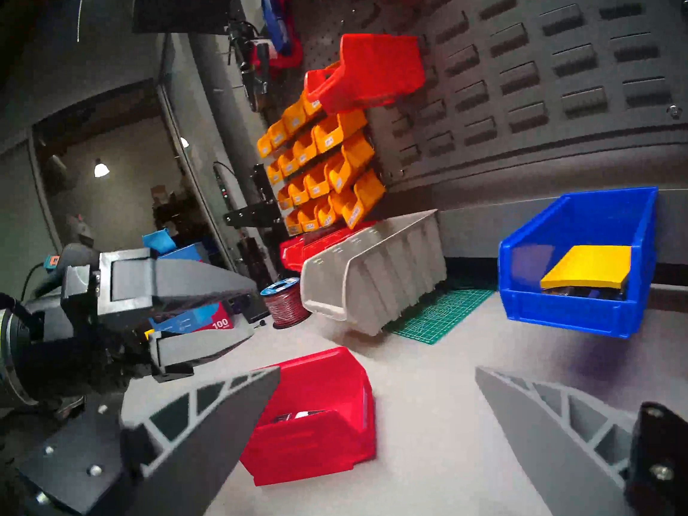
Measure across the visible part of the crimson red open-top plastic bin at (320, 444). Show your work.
Physical size ≈ 12.6 cm
Opposite edges: (292, 359), (316, 475)
Apparent size = √((316 - 292)² + (475 - 359)²) = 118 px
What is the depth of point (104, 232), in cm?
213.6
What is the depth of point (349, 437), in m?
0.250
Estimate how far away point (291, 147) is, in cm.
73.3
